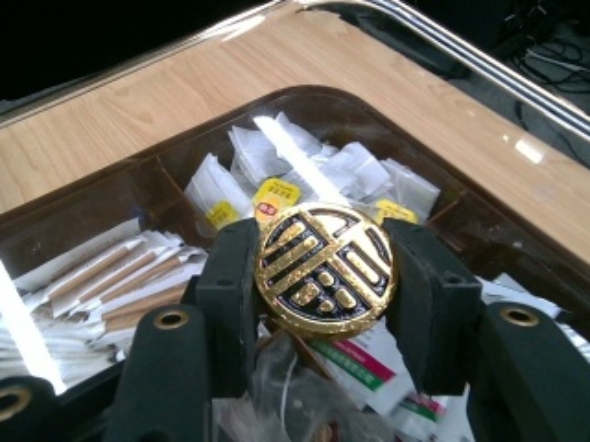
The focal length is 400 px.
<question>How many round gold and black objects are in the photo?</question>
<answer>One</answer>
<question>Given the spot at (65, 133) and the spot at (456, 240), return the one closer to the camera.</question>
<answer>The spot at (456, 240).</answer>
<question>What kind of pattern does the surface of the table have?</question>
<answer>Light wood grain</answer>
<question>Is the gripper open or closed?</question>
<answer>The gripper is partly closed, with its fingers holding something between them.</answer>
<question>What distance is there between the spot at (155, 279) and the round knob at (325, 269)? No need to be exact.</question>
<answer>Approx. 6 in.</answer>
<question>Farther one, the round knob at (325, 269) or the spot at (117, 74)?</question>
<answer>The spot at (117, 74).</answer>
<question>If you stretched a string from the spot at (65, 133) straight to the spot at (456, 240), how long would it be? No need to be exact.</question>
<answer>Approx. 12 in.</answer>
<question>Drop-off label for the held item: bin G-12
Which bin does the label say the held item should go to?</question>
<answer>Bin G-12</answer>
